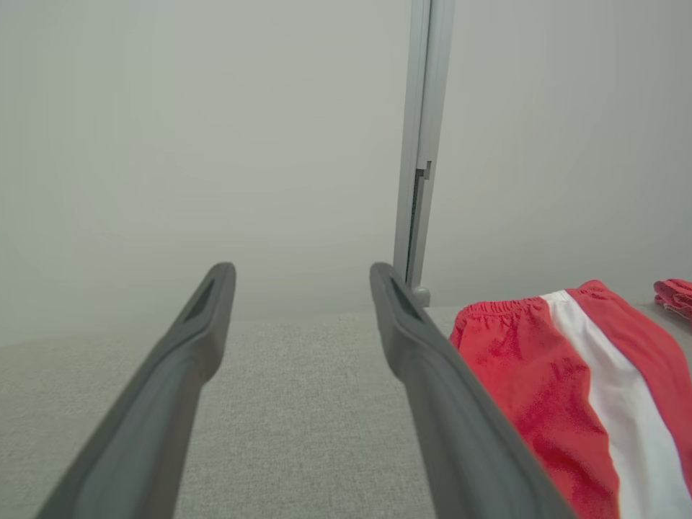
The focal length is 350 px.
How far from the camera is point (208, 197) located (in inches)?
24.15

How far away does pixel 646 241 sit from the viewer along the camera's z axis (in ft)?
2.65

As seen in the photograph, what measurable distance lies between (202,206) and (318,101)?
275 mm

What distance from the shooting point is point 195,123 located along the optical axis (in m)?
0.56

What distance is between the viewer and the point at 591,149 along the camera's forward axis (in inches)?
27.57

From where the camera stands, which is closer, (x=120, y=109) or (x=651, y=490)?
(x=651, y=490)

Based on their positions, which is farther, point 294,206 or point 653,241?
point 653,241

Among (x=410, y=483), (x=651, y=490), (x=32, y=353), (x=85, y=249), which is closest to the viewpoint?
(x=651, y=490)

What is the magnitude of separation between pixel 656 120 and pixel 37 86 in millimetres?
1101

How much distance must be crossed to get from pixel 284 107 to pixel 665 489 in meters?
0.60

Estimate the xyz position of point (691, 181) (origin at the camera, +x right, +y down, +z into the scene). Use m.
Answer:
(0.718, -0.163, 0.761)

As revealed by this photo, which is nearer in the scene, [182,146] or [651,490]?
[651,490]

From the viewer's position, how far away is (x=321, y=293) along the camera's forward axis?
730mm

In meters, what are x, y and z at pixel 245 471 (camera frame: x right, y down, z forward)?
(-0.069, 0.146, 0.238)

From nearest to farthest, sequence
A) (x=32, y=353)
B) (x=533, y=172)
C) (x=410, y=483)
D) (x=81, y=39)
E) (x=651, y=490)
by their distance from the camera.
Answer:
1. (x=651, y=490)
2. (x=410, y=483)
3. (x=32, y=353)
4. (x=81, y=39)
5. (x=533, y=172)

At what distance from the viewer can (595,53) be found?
2.059ft

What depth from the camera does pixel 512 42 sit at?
1.965 feet

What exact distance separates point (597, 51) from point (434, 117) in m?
0.31

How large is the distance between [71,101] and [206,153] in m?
0.23

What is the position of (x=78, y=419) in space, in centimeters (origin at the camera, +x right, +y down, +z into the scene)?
(-22.1, 13.3, 27.1)

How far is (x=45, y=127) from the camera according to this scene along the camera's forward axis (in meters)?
0.52

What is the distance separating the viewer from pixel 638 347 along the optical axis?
228mm

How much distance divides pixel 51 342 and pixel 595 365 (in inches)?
21.36
